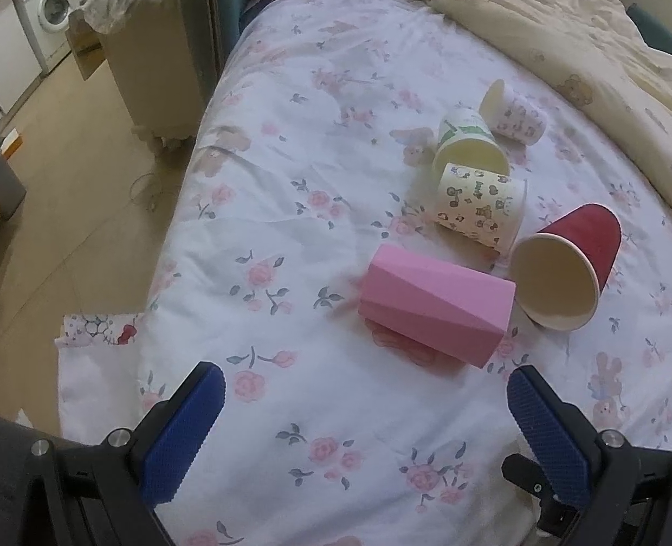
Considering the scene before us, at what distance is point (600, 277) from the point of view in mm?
190

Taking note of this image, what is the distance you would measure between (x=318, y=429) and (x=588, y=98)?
1.932 ft

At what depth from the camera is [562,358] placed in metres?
0.235

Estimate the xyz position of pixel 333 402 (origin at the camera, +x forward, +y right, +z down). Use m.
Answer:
(0.208, -0.003, 0.084)

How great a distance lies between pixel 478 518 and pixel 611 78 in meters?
0.644

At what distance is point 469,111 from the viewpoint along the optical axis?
292 mm

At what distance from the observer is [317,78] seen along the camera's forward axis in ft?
1.195

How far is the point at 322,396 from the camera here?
8.24 inches

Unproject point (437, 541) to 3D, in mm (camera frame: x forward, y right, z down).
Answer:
(161, 62, 179)

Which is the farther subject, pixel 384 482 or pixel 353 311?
pixel 353 311

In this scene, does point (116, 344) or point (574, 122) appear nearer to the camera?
point (574, 122)

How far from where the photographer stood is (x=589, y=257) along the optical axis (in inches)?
7.45

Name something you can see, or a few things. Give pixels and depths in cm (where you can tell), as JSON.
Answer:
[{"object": "cream duvet", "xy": [606, 48], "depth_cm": 46.4}, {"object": "bear-print cup", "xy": [480, 205], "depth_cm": 23.7}, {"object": "red ribbed cup", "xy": [569, 270], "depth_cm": 20.3}, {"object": "washing machine", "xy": [46, 13]}, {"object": "floor", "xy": [65, 183]}, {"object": "pink faceted cup", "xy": [436, 311], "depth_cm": 19.8}]

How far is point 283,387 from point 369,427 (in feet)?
0.204

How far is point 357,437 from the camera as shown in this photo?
0.198m

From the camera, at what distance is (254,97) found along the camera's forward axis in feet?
1.066

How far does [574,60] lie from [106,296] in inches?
46.23

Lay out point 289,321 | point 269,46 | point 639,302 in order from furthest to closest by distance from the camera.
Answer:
point 269,46 > point 639,302 > point 289,321
